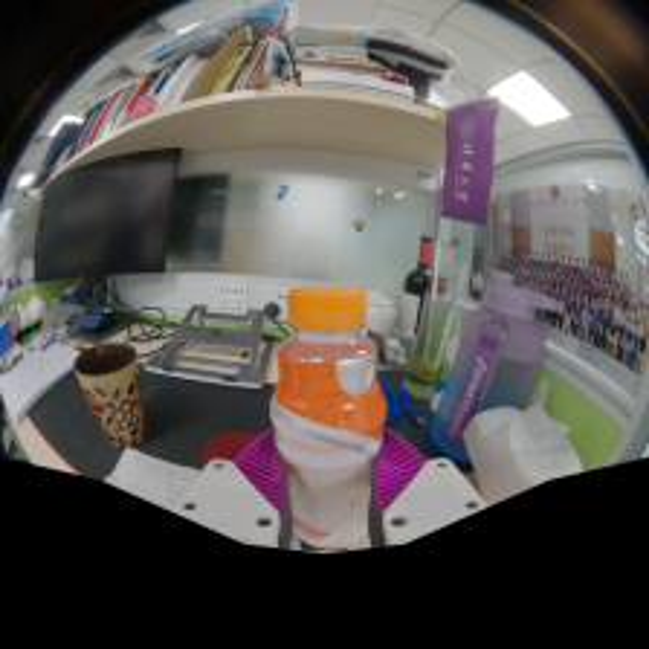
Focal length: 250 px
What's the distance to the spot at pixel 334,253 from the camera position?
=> 58.8 cm
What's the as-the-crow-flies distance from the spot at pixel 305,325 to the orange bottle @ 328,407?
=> 3.3 cm
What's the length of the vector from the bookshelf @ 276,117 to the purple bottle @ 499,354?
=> 50.1 cm
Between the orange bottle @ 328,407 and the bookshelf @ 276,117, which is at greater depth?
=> The bookshelf
